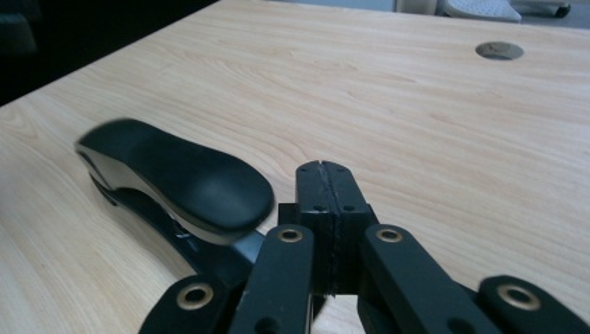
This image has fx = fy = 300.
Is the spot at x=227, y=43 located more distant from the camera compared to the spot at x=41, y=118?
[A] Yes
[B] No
A
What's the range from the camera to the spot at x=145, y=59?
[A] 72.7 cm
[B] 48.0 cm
B
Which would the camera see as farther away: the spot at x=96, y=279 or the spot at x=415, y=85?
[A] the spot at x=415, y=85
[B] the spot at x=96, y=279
A
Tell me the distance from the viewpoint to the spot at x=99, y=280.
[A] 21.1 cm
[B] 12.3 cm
A
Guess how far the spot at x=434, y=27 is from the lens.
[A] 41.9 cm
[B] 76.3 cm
A
